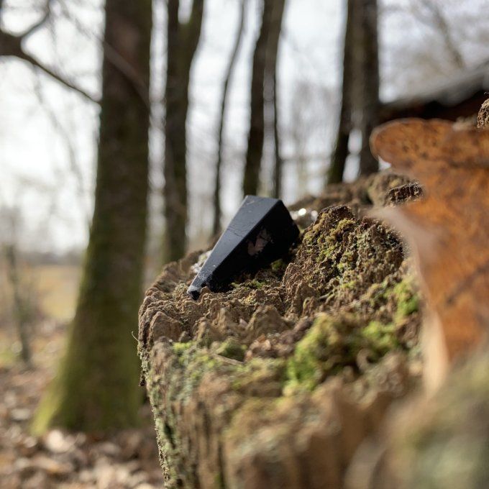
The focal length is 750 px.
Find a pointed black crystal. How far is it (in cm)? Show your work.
Pixel: (247, 243)
Edge pixels: (190, 295), (286, 208)
Span in pixels = √((286 - 190)² + (295 - 208)²) = 130 px
Physical span ≈ 3.7 cm
Depth = focal length · physical span / span in pixels = 750 · 3.7 / 130 = 21.3 cm
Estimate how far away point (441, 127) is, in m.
0.138
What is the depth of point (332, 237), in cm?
19.2
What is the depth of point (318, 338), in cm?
14.7
